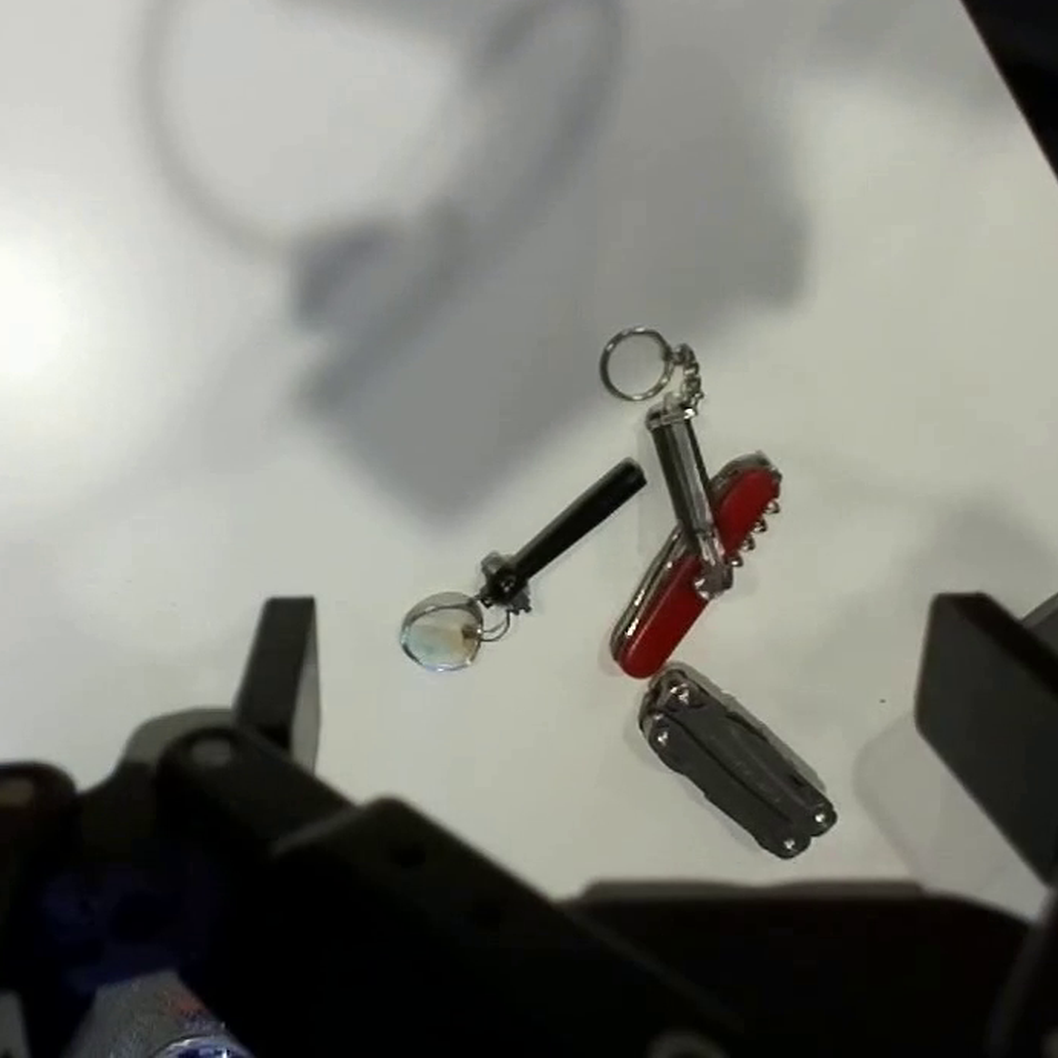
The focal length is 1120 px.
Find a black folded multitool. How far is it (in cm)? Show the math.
Location: (737, 761)
Opposite edges: (648, 687), (819, 835)
Size in pixels = sqrt((819 - 648)**2 + (835 - 687)**2) = 226 px
Actual size ~ 9.4 cm
Depth = focal length * actual size / size in pixels = 1120 * 9.4 / 226 = 46.6 cm
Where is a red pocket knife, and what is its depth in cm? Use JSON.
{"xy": [666, 622], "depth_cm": 41.9}
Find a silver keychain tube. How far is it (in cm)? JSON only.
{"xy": [685, 478], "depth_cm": 40.3}
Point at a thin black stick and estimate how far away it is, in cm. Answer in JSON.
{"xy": [577, 527], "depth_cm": 41.1}
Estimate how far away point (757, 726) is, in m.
0.438
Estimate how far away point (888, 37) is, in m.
0.386
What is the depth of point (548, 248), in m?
0.387
